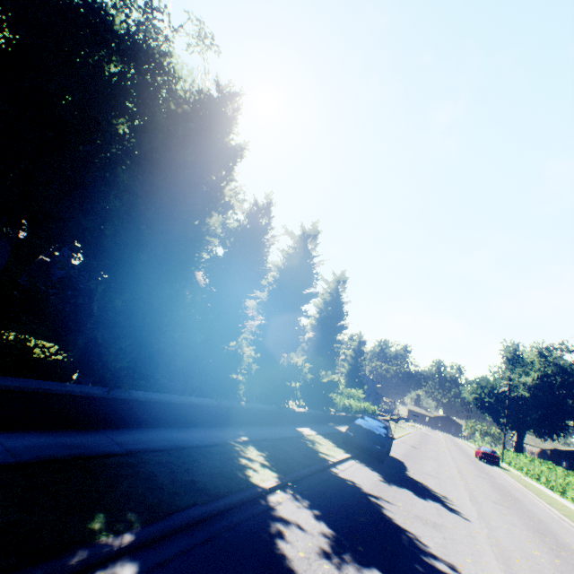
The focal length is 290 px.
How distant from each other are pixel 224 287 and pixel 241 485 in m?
6.89

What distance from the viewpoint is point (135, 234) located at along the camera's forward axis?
7270 mm

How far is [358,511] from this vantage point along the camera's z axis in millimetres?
6562

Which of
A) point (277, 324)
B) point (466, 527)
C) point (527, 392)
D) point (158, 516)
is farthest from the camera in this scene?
point (527, 392)

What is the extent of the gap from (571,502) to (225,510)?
29764mm

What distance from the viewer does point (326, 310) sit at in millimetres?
21016

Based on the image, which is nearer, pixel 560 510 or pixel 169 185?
pixel 169 185

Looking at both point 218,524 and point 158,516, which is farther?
point 218,524

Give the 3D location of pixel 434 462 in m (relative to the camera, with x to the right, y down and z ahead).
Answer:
(9.66, 11.48, 18.80)

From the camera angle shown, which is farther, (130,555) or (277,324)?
(277,324)

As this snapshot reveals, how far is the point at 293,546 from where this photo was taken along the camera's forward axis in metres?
4.40

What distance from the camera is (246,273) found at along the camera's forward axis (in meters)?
11.3

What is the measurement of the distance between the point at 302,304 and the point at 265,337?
254 cm

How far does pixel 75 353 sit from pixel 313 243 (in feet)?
42.4

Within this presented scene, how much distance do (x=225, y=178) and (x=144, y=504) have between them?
7.63m

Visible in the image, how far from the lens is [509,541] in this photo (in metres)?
8.02

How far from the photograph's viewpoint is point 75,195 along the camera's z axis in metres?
9.41

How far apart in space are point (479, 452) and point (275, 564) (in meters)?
39.0

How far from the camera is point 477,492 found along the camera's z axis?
13406 mm

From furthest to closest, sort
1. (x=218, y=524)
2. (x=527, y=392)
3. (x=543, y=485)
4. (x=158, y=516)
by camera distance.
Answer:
(x=527, y=392), (x=543, y=485), (x=218, y=524), (x=158, y=516)

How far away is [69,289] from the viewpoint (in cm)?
611

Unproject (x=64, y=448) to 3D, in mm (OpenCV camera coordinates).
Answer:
(-3719, 2701, 4789)

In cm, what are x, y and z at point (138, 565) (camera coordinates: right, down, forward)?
(-162, 303, 312)
